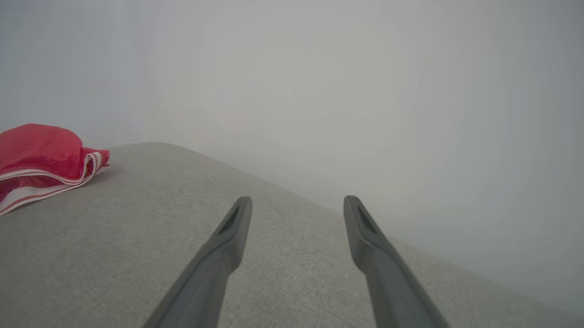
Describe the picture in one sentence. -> Two dark gripper fingers reach over a mostly empty speckled grey surface, with a folded red and white cloth-like item at the left and a pale wall behind.
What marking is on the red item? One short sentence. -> It has white stripes along its edge.
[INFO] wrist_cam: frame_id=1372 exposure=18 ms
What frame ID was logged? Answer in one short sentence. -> The logged frame ID was 1372.
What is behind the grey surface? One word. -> Wall
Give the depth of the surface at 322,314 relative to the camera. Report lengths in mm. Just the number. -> 209
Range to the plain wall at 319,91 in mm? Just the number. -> 463
